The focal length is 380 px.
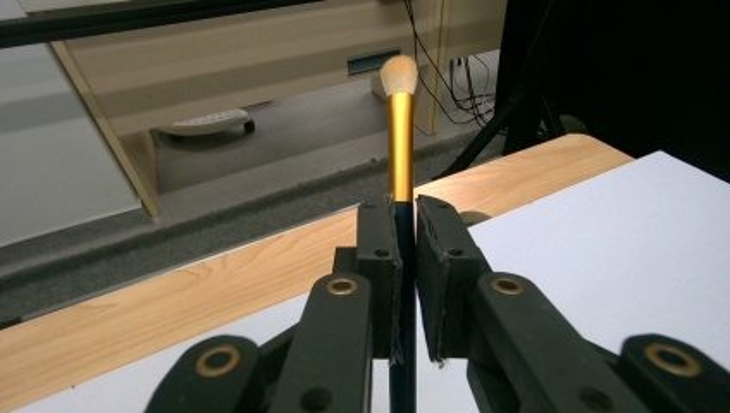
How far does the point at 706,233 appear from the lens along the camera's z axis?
32.4 cm

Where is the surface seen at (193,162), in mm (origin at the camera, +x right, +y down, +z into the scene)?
(-714, -184, 1549)

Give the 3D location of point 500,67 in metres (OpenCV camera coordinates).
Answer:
(0.445, -0.460, 1.231)

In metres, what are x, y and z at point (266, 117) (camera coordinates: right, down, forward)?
(-0.483, -0.433, 1.815)

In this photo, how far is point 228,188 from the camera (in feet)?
4.637

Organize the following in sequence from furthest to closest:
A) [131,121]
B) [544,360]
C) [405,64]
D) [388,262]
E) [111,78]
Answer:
[131,121], [111,78], [405,64], [388,262], [544,360]

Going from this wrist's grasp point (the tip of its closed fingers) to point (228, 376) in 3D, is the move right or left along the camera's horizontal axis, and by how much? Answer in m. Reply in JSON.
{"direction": "left", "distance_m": 0.029}

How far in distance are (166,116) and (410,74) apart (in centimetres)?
125.3

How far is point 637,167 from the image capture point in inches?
15.77

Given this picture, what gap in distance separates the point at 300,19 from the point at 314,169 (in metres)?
0.543

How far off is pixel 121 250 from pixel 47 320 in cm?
103.1

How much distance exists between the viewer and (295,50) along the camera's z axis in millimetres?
1186

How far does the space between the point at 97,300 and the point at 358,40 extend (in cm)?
114.0

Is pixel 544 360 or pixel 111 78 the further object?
pixel 111 78

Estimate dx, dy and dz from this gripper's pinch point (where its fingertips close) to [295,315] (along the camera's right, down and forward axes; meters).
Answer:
(-0.063, 0.075, 0.169)

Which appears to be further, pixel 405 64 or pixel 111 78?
pixel 111 78

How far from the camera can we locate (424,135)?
1.654 metres

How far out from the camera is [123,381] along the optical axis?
9.89 inches

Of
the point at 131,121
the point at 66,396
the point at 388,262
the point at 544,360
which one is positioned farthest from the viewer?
the point at 131,121

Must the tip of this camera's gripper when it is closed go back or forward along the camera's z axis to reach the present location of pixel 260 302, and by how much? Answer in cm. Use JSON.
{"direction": "forward", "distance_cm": 20.5}

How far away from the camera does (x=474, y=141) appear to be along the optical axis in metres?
1.311

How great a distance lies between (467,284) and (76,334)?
0.353m

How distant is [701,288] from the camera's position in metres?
0.283

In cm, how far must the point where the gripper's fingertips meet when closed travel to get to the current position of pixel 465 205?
30.1

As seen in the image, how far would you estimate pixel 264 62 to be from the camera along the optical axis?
117.2cm

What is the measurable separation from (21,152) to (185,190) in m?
0.484

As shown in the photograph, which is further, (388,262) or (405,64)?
(405,64)
